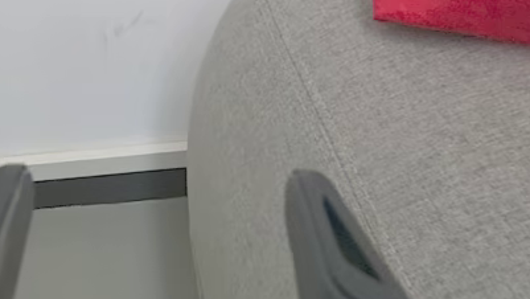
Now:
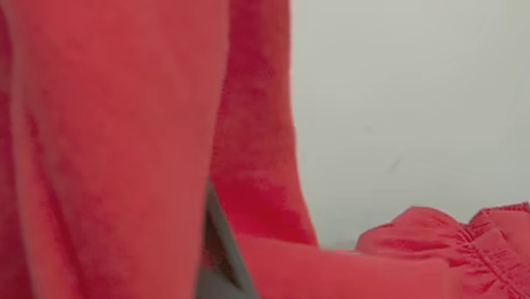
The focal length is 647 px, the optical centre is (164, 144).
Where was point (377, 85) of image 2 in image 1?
out of view
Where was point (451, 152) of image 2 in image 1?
out of view
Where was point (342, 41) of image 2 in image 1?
out of view
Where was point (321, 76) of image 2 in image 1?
out of view
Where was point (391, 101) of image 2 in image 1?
out of view
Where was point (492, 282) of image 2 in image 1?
out of view
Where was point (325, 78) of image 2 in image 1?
out of view
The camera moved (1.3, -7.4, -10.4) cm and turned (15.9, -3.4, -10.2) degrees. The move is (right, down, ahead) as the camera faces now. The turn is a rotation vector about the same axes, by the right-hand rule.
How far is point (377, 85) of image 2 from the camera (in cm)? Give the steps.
Match in image 1: out of view, so can't triangulate
Depth ~ 58.7 cm
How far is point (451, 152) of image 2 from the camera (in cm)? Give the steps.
Match in image 1: out of view, so can't triangulate
Depth ~ 60.7 cm
